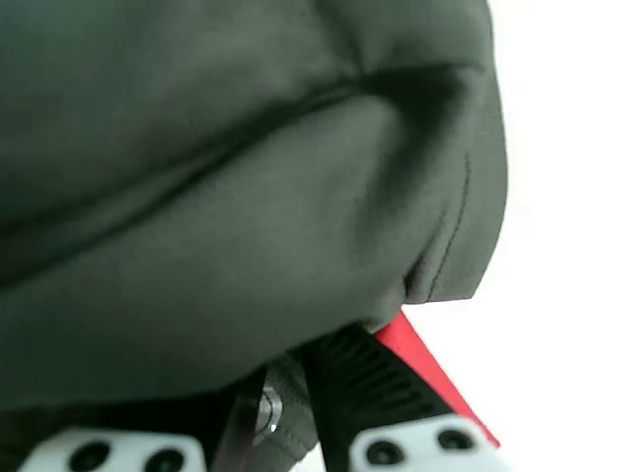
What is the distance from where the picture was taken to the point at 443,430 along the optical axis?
7.8cm

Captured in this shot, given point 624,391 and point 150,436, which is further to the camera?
point 624,391

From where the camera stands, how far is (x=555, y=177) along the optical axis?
121 millimetres

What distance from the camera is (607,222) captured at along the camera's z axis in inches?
4.98

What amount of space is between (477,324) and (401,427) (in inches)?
2.79

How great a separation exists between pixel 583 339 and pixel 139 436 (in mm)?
135

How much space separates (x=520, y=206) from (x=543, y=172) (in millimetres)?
10

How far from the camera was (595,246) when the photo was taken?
0.130 metres

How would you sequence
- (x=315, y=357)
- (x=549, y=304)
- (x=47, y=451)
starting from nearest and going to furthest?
1. (x=47, y=451)
2. (x=315, y=357)
3. (x=549, y=304)

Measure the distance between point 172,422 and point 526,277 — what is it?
106 millimetres

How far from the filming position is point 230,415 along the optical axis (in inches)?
3.28

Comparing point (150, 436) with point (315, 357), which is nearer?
point (150, 436)

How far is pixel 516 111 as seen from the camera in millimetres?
113

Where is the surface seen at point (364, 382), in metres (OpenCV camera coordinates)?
(0.010, 0.030, 0.092)

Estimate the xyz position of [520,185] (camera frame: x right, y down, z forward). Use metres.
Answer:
(0.056, -0.014, 0.121)

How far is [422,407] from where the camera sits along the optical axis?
0.085m

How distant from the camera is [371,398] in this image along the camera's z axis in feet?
0.287

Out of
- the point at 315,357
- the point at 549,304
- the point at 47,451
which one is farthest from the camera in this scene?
the point at 549,304

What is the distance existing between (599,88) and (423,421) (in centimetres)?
9.3

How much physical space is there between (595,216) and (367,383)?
0.084 meters

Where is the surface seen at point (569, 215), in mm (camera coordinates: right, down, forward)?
(72, -6, 125)

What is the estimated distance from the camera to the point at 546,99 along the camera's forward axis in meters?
0.112

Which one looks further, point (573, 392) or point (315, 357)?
point (573, 392)
